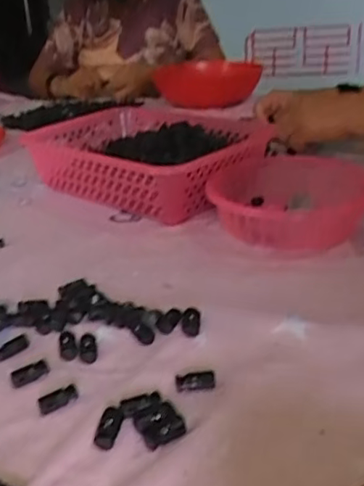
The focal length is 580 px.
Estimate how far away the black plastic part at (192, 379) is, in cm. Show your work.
Edge pixels: (174, 382), (215, 379)
Real size ≈ 2.8 cm
Size in the image = √((215 − 174)² + (382 − 379)²) = 41 px
Distance = focal length × real size ÷ size in the image = 580 × 2.8 ÷ 41 = 39.6 cm
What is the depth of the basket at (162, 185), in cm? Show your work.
Edge pixels: (36, 129), (260, 155)
Real size ≈ 30.4 cm
Size in the image = √((260 − 36)² + (155 − 129)²) = 226 px
Distance = focal length × real size ÷ size in the image = 580 × 30.4 ÷ 226 = 78.0 cm
